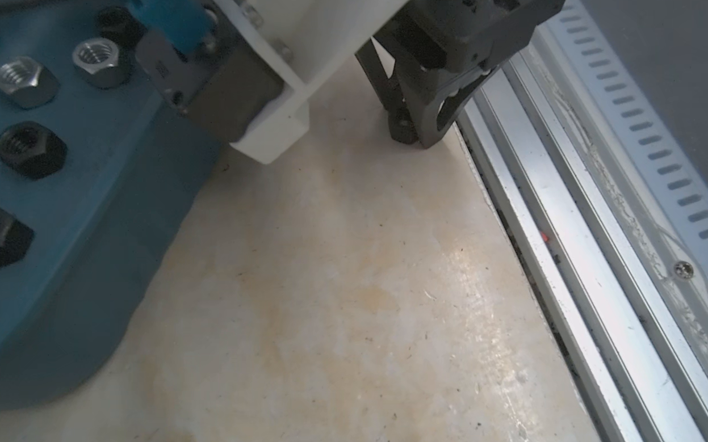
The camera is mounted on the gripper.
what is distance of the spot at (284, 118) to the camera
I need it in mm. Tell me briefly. Looks like 154 mm.
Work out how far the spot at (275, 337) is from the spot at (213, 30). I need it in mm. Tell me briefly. 118 mm or so.
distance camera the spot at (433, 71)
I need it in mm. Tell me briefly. That's 151 mm.
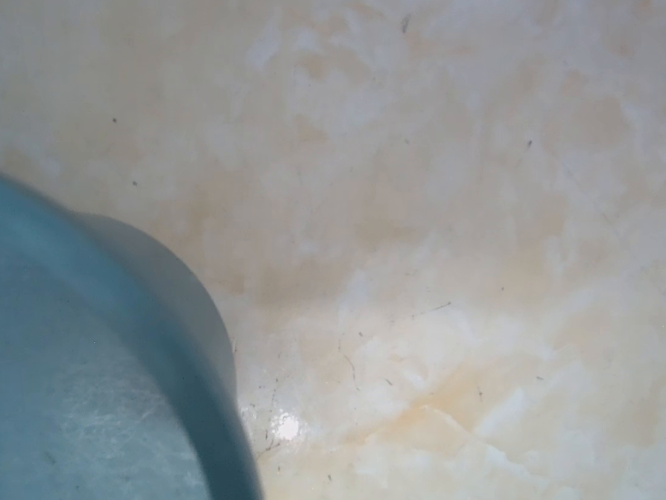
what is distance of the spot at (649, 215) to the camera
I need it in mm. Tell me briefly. Looks like 185 mm.
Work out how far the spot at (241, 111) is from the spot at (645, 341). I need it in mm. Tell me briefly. 185 mm or so.
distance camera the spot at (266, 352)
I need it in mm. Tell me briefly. That's 146 mm.
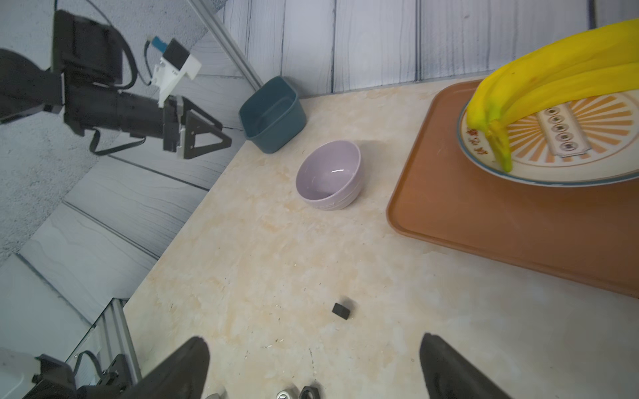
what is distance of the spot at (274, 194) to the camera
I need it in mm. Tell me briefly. Looks like 483 mm.
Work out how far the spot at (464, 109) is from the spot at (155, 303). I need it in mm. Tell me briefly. 674 mm or so.
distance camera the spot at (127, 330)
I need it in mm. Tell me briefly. That's 495 mm.
